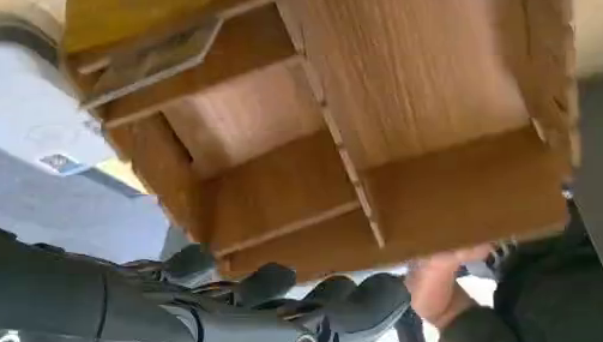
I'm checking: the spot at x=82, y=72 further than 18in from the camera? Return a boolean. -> False
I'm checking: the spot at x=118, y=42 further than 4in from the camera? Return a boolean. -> True
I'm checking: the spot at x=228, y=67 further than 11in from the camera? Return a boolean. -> False
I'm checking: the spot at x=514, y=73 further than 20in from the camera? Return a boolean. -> False
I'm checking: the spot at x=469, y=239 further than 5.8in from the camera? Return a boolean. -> True
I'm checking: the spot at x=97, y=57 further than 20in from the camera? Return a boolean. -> False
